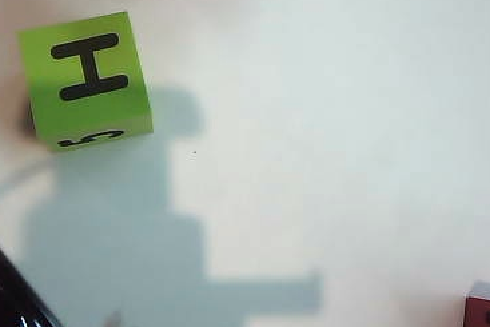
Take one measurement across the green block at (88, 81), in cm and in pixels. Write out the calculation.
True size ≈ 4.9 cm
Edge pixels: (30, 93), (140, 71)
Size in the image = sqrt((140 - 30)^2 + (93 - 71)^2) = 112 px
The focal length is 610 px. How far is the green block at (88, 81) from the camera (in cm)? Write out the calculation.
Depth = focal length * true size / size in the image = 610 * 4.9 / 112 = 26.7 cm
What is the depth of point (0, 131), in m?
0.31
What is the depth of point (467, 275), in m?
0.31
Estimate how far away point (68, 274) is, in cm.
30.0
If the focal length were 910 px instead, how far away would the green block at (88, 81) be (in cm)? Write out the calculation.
Depth = focal length * true size / size in the image = 910 * 4.9 / 112 = 39.8 cm
